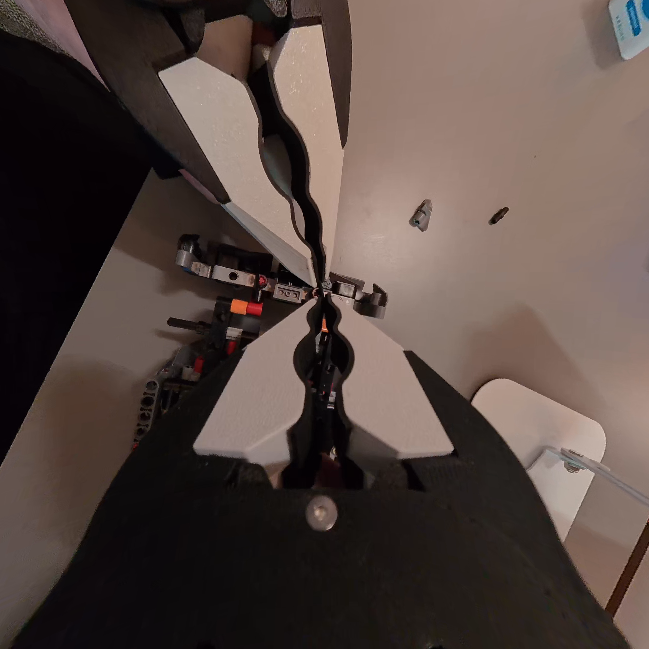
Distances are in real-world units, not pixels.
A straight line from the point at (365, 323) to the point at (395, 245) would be thirteen centimetres long.
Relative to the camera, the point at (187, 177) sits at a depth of thirteen centimetres.
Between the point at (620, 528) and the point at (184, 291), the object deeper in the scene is the point at (620, 528).
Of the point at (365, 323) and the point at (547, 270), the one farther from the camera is the point at (547, 270).
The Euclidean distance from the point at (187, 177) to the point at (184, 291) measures eight centimetres.
